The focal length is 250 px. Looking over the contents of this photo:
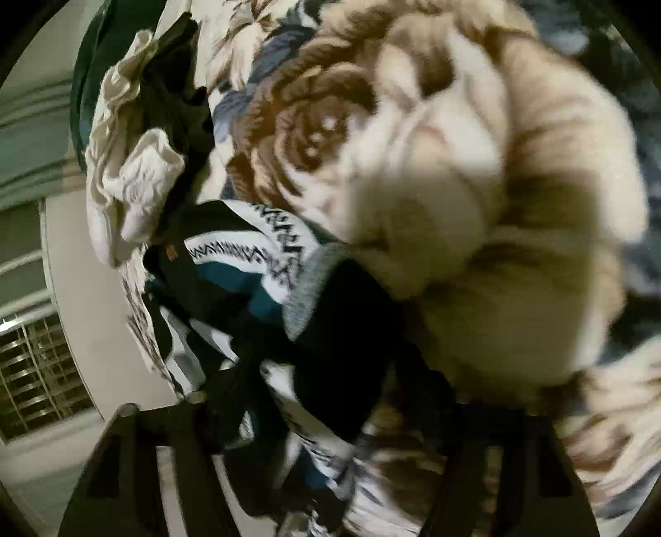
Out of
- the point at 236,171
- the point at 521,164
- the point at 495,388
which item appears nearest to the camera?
the point at 521,164

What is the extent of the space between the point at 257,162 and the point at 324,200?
6.4 centimetres

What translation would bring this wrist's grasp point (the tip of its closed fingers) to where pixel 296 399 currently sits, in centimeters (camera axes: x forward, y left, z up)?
(-1.6, 1.6, -2.1)

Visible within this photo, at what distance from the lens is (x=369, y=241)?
125 mm

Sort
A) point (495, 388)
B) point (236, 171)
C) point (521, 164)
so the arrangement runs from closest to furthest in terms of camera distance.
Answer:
1. point (521, 164)
2. point (495, 388)
3. point (236, 171)

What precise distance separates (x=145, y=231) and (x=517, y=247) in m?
0.308

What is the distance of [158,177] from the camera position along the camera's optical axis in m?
0.175

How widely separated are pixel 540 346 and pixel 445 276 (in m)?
0.059

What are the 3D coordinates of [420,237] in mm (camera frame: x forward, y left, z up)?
(107, -41, 19)

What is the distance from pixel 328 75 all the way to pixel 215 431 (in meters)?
0.169

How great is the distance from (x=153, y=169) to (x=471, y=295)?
25.2 cm

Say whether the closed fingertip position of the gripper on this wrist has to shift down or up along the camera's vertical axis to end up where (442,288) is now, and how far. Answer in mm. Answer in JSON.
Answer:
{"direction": "up", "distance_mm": 32}

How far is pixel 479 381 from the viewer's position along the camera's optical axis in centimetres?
10.5

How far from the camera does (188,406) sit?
0.069 metres

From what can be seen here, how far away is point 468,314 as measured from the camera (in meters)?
0.104

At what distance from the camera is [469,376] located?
0.109 m

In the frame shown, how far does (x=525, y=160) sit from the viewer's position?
68mm

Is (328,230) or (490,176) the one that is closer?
(490,176)

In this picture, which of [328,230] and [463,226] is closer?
[463,226]

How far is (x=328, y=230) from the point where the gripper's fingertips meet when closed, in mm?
64

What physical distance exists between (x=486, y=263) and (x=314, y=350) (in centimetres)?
8.7

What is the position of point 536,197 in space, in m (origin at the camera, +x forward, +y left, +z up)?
(0.071, -0.082, 0.033)

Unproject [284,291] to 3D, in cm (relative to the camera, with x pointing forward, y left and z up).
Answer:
(13.4, 2.3, -0.6)

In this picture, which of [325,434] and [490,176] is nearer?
[490,176]

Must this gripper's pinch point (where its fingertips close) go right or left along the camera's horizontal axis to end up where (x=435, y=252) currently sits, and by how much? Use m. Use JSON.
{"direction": "right", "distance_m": 0.046}

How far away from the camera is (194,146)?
182 mm

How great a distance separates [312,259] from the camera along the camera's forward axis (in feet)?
0.407
